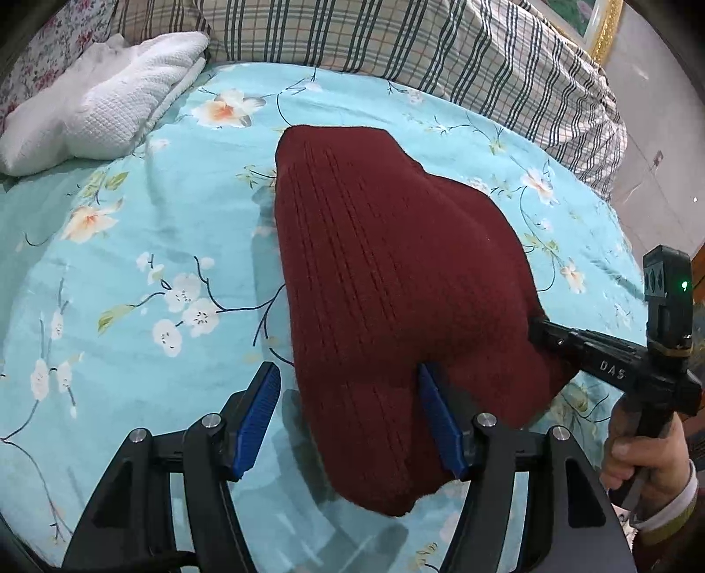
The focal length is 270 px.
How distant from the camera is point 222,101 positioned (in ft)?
0.932

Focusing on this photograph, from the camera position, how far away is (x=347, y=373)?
106mm

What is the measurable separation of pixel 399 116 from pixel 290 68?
21.9cm

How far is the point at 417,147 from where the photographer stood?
35.5cm

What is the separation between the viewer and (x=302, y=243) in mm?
134

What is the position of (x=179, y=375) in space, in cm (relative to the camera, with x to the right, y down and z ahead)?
(-9.2, 4.4, 12.5)

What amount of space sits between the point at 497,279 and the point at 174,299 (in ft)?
0.643

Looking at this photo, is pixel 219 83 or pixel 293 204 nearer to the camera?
pixel 293 204

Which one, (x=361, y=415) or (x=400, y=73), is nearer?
(x=361, y=415)

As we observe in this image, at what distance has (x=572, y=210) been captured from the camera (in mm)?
432

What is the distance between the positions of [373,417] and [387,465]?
2.1 cm

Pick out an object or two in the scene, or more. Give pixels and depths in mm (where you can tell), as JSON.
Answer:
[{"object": "plaid pillow", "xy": [440, 52]}, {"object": "light blue floral bedsheet", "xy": [131, 273], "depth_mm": 145}, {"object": "white folded towel", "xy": [101, 114]}, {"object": "dark red knit sweater", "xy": [397, 286], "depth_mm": 118}]

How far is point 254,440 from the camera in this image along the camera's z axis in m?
0.078

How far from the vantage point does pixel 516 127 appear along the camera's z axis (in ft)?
1.548

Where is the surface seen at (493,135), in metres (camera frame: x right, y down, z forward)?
(0.315, -0.343, 0.448)

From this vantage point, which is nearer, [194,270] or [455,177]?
[194,270]

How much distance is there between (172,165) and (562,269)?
19.49 inches

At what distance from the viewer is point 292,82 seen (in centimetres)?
34.8
